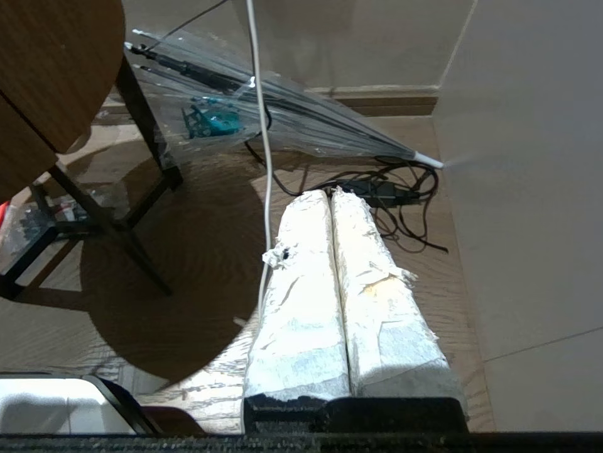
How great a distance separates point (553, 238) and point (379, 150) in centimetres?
38.4

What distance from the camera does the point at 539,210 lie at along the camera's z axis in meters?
0.482

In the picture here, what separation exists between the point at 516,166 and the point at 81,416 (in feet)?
1.912

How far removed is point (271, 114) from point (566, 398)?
593 millimetres

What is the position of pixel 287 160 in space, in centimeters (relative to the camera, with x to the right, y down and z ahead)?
(-2.9, -12.9, 80.5)

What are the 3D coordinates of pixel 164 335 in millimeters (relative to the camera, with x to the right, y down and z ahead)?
(-232, 183, 676)

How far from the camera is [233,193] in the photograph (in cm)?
78.3

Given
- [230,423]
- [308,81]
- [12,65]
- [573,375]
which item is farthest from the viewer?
[308,81]

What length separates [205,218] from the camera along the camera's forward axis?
2.501ft

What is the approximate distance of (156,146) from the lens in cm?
66.9

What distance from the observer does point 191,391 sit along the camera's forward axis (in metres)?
0.638

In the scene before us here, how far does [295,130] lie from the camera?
2.460 ft

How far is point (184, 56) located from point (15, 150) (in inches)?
18.09

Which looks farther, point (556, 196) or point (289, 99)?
point (289, 99)

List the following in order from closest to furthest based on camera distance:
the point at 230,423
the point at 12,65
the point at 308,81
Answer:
the point at 12,65 < the point at 230,423 < the point at 308,81

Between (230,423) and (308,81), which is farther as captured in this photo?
(308,81)

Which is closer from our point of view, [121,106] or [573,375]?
[573,375]

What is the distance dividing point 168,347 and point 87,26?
50.9 cm

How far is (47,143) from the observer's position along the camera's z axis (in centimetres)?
30.3

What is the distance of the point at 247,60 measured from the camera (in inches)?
27.39

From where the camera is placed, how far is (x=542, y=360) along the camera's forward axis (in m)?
0.485

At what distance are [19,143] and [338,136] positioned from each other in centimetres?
56.2

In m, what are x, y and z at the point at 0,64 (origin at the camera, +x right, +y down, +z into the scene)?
(-0.189, -0.102, 0.248)
